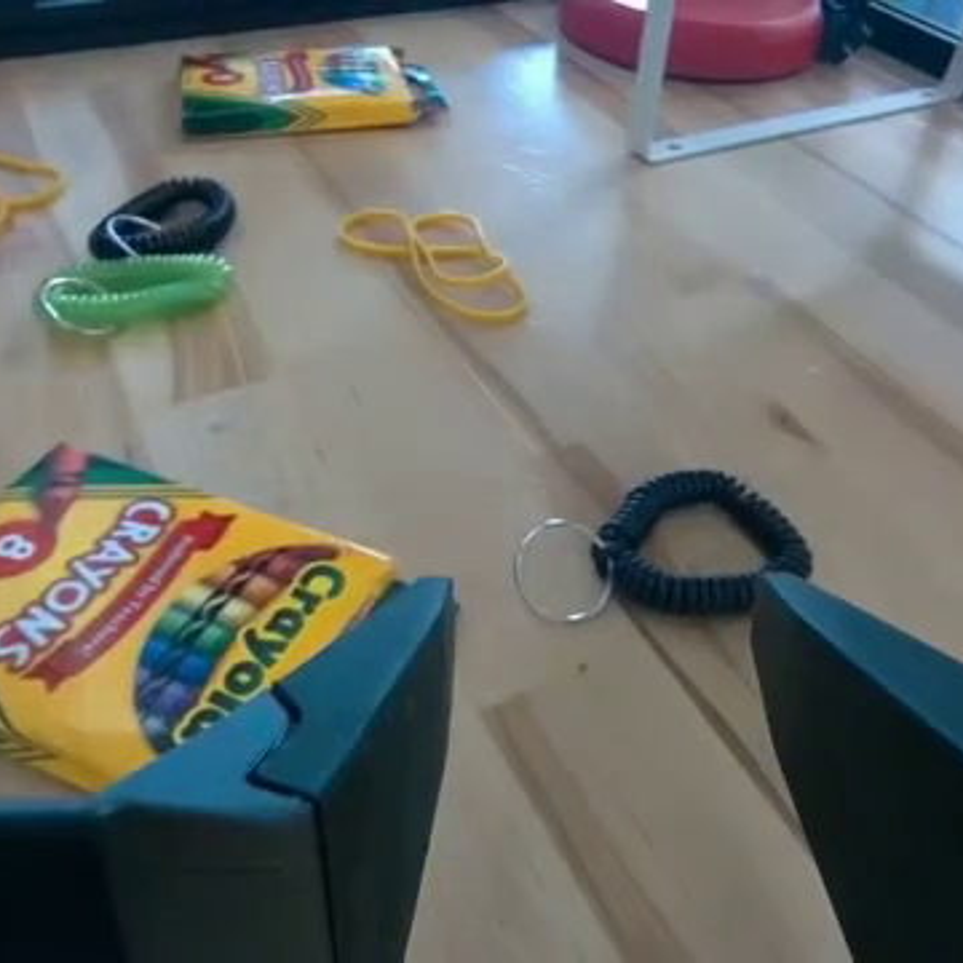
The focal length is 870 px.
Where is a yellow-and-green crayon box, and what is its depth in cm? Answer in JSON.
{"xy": [311, 89], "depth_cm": 38.3}
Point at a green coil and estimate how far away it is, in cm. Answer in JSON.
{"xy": [108, 295], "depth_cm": 27.3}
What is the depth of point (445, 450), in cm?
24.6
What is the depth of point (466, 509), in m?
0.231
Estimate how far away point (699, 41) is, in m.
0.442
